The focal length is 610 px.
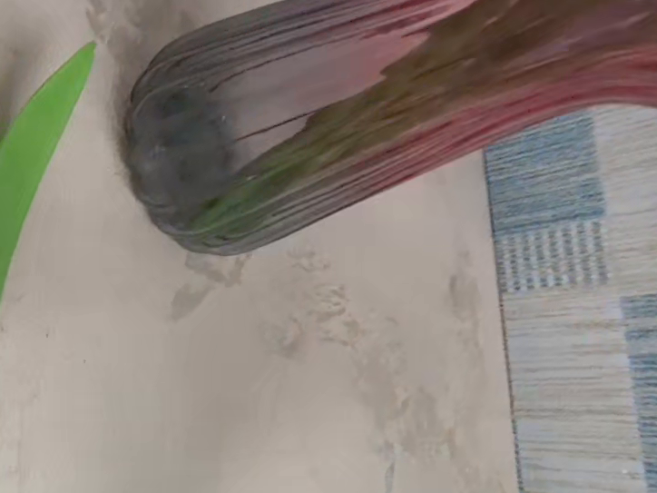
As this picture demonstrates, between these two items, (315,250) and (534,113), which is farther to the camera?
(315,250)

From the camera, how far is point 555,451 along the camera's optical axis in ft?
2.512

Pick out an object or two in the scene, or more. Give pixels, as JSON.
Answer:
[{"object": "pink glass vase", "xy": [469, 65]}]

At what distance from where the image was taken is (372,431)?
0.459 metres

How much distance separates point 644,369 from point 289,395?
0.494 metres

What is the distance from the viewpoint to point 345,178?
259 millimetres

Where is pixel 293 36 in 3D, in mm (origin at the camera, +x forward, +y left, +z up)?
(249, 16, 76)

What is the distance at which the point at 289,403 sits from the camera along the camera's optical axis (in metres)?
0.370

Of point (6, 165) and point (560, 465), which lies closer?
point (6, 165)

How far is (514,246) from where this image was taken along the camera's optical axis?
82.0cm

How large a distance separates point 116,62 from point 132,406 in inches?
6.10

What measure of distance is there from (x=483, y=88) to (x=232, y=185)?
0.099 m

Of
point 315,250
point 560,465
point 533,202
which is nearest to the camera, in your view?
point 315,250

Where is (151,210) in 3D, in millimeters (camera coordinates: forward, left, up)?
(286, 85, 17)

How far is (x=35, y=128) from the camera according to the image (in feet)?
0.696

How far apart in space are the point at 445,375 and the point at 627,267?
27.6 centimetres

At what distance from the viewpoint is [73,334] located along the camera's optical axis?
0.238 metres

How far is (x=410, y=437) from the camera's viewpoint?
0.509 m
